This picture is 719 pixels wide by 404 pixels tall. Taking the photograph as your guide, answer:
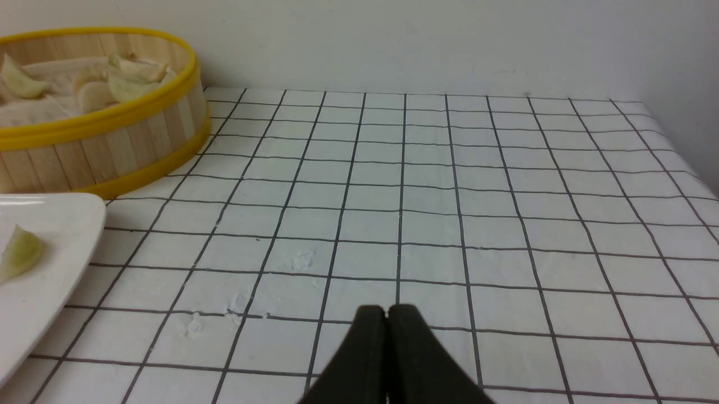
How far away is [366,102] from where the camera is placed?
1.914 feet

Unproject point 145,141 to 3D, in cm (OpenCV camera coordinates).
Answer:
(-18.7, -5.8, 42.6)

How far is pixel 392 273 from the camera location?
1.148 ft

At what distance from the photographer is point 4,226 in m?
0.378

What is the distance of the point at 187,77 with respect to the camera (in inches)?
18.02

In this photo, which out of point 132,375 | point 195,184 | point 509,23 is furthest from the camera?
point 509,23

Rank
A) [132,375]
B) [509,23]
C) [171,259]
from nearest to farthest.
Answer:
[132,375] → [171,259] → [509,23]

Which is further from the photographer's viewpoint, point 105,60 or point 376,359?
point 105,60

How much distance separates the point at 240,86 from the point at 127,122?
0.755 ft

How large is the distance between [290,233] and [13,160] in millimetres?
210

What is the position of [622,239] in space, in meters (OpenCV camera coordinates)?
(0.186, 0.021, 0.378)

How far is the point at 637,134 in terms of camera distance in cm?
51.6

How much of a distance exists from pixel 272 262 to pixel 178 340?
0.082 meters

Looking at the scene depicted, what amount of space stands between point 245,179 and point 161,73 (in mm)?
182

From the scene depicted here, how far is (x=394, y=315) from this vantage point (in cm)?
10.9

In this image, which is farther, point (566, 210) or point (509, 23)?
point (509, 23)

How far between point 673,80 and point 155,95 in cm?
54.5

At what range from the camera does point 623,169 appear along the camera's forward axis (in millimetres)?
461

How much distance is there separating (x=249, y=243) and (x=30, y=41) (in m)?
0.386

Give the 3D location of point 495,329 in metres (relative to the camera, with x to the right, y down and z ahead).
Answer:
(0.076, 0.072, 0.309)

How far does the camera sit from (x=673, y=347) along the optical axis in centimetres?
29.7

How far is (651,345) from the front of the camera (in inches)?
11.74

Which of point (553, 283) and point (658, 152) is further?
point (658, 152)
